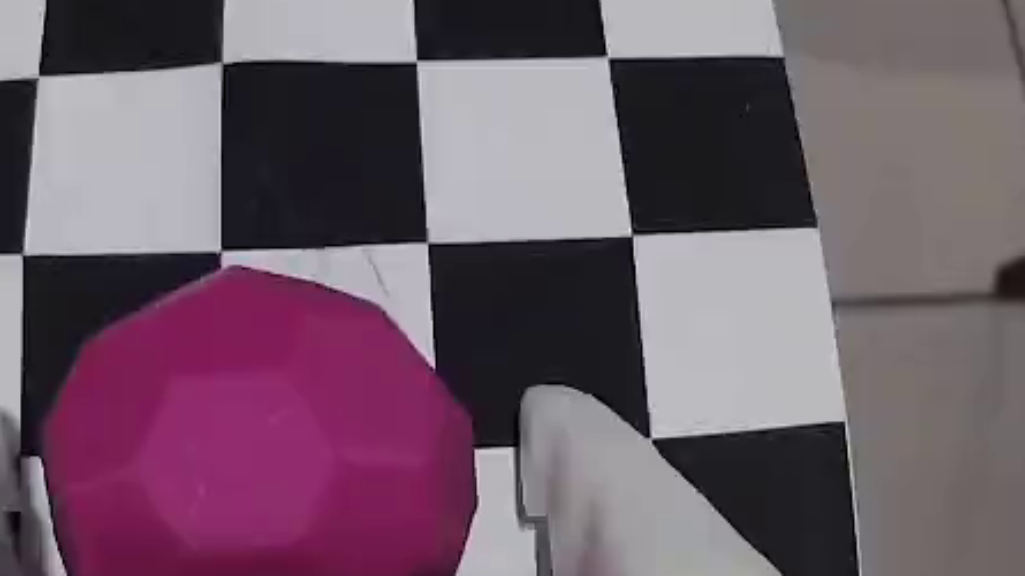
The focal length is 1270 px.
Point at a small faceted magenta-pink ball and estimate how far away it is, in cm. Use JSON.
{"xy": [261, 455], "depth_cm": 8.2}
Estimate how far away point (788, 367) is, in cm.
11.9
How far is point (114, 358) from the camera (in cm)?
8.9
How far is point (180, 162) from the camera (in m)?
0.124
